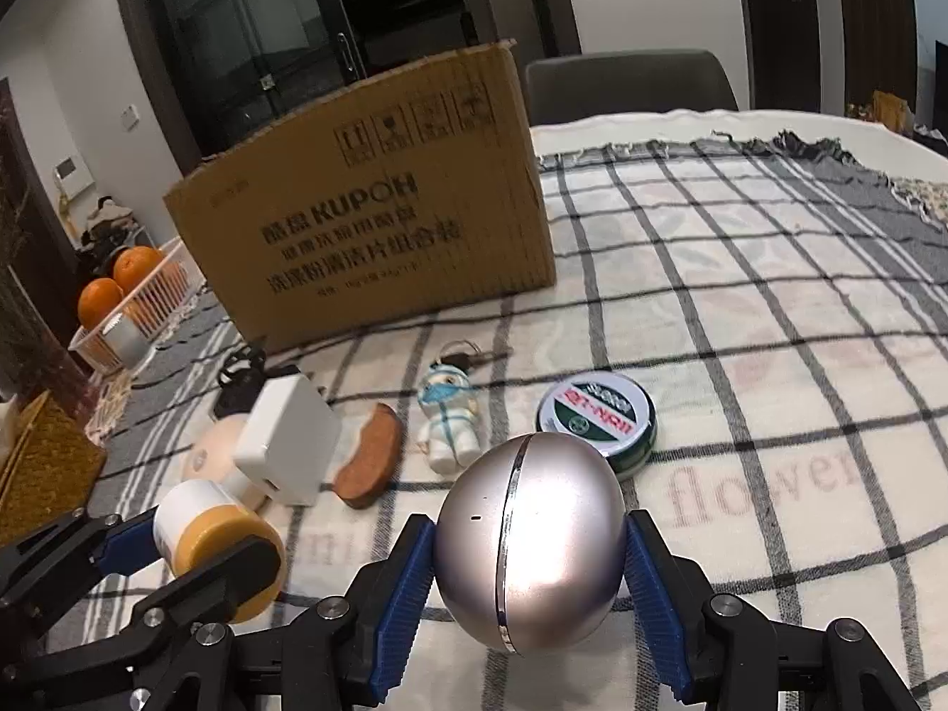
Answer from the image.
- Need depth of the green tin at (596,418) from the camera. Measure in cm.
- 17.2 centimetres or so.
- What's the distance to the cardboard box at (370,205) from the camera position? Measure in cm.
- I'd estimate 21.2 centimetres.
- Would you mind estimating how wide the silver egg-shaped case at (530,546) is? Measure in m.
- Roughly 0.048 metres.
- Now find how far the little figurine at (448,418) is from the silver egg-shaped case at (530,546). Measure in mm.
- roughly 101 millimetres
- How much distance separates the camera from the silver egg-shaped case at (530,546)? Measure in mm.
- 99 millimetres from the camera.
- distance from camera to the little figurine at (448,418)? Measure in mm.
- Roughly 190 millimetres.
